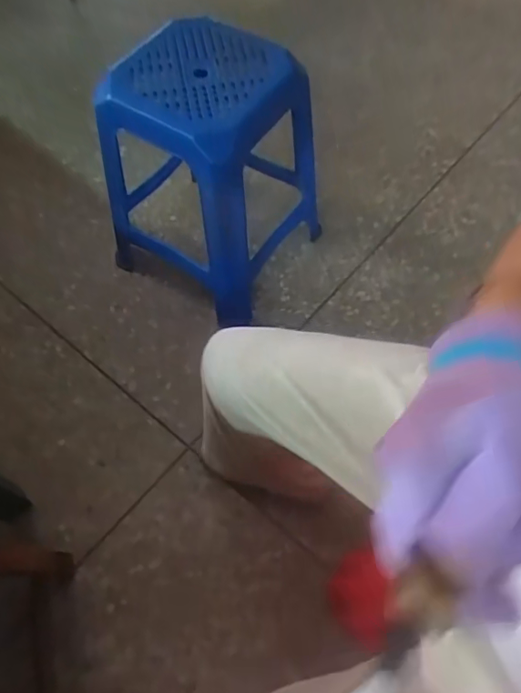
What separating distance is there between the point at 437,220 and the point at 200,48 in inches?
24.75

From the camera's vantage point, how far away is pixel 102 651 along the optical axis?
84.2 cm

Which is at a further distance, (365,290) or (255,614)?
(365,290)

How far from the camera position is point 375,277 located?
116.3 centimetres

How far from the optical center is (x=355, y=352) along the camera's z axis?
0.507m

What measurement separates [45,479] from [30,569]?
0.231 meters

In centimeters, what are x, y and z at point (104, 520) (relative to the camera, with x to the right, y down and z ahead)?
(-28.2, 31.5, 96.1)

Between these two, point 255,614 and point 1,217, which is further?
point 1,217

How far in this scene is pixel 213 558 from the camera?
35.78 inches

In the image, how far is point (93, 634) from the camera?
2.802ft

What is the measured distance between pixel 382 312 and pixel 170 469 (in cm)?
54.5

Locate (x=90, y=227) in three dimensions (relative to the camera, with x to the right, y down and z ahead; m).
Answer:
(-0.415, -0.290, 1.299)

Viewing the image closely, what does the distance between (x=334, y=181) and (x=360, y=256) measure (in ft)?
0.727

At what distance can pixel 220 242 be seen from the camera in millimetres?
1009

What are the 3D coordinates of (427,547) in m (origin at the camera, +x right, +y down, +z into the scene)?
(0.060, 0.073, 0.192)

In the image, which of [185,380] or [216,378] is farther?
[185,380]

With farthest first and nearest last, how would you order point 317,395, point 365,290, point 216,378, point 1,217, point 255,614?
point 1,217
point 365,290
point 255,614
point 216,378
point 317,395

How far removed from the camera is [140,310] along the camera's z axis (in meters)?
1.186

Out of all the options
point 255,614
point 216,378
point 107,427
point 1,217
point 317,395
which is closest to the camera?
point 317,395

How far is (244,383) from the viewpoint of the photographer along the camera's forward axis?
1.703 feet

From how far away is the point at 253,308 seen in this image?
112.5cm

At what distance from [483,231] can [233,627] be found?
97.3 cm

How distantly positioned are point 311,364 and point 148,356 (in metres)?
0.644
